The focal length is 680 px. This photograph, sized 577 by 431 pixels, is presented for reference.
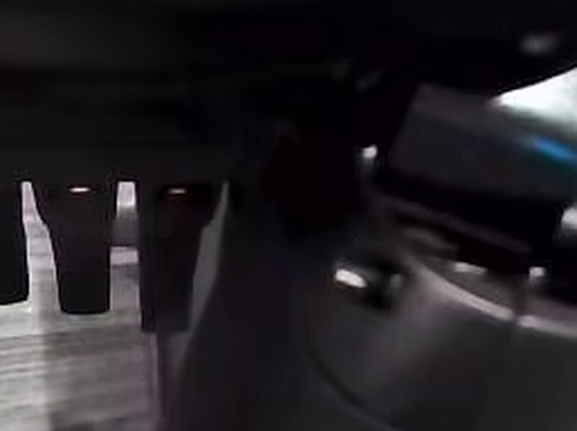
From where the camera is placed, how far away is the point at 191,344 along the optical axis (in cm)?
7.1

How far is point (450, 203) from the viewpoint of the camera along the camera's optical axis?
0.202 feet

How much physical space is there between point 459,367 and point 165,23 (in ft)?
0.115

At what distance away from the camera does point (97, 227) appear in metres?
0.152

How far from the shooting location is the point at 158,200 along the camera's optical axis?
0.418 feet

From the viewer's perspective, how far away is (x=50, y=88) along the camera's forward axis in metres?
0.059

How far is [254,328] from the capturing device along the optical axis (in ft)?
0.206

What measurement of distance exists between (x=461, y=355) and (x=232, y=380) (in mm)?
21

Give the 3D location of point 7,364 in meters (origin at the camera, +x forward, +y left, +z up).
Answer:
(0.619, 0.277, -0.144)

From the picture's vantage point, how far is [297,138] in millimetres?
66

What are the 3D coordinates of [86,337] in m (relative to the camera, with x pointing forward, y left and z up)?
(0.676, 0.212, -0.126)

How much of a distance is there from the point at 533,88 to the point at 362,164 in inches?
0.56

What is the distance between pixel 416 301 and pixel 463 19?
2.2 cm

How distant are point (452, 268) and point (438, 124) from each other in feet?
0.038

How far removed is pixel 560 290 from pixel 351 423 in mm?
21

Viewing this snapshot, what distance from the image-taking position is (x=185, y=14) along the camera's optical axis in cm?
5.3

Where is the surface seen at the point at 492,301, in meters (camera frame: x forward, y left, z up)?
(0.055, -0.015, -0.007)

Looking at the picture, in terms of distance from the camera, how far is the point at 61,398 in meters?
0.653
